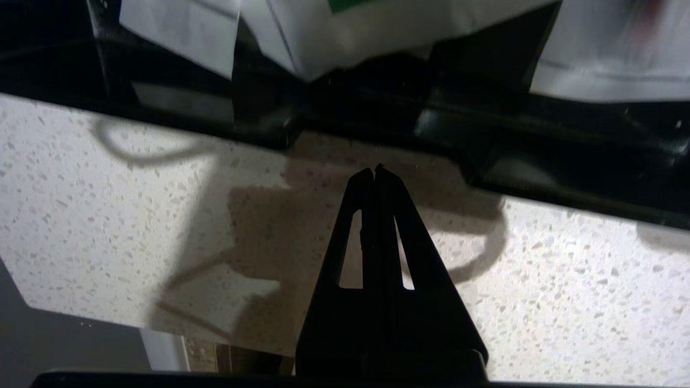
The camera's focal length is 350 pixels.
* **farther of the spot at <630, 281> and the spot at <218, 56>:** The spot at <630, 281>.
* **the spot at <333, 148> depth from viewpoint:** 146 mm.
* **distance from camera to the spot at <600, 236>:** 153 mm.
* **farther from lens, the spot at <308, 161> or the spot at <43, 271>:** The spot at <43, 271>.
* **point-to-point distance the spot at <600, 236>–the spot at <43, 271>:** 298 mm.
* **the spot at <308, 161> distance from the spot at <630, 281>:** 159 mm.
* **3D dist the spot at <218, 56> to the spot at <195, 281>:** 137 mm.
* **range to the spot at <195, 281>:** 197 mm.
